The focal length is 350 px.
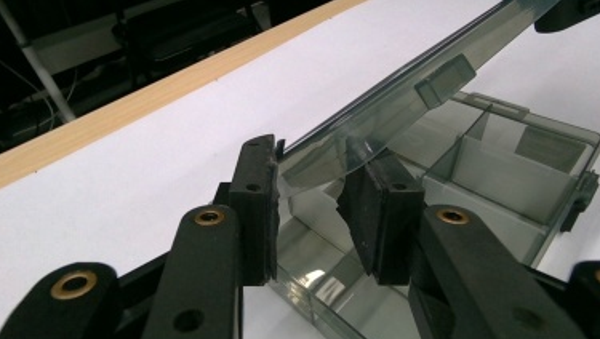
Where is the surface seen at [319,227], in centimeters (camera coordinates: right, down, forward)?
(1.2, 3.7, 22.4)

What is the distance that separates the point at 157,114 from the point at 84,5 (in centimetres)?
148.4

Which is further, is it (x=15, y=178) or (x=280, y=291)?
(x=15, y=178)

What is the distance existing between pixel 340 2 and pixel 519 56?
0.335 metres

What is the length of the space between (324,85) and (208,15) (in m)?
1.003

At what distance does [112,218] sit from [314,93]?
0.218 m

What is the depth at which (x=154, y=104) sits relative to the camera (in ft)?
1.345

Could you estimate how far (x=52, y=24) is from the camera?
4.520 ft

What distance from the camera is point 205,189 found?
0.268m

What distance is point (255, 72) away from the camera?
400 mm

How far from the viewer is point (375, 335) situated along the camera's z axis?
7.10 inches

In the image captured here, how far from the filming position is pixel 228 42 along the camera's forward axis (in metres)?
1.185

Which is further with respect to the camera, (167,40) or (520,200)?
(167,40)

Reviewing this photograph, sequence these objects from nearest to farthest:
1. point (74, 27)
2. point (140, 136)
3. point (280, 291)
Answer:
point (280, 291) < point (140, 136) < point (74, 27)

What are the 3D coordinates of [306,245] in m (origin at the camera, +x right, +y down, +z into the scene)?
(0.004, 0.048, 0.223)

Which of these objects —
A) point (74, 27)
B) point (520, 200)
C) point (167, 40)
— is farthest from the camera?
point (74, 27)

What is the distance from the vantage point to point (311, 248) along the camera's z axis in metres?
0.222

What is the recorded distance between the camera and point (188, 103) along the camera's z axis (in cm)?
36.4

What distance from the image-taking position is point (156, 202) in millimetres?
262

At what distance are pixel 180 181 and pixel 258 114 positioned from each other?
105mm

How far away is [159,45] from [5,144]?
93.1 centimetres

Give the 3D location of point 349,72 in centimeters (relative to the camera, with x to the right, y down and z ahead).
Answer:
(5.4, -10.6, 38.2)

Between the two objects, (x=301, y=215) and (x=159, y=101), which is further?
(x=159, y=101)
